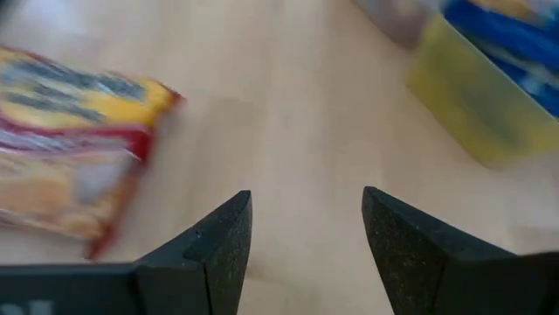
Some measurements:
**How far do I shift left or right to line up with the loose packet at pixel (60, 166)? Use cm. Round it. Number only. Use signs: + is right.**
-13

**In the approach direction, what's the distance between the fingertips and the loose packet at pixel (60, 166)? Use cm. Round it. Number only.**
4

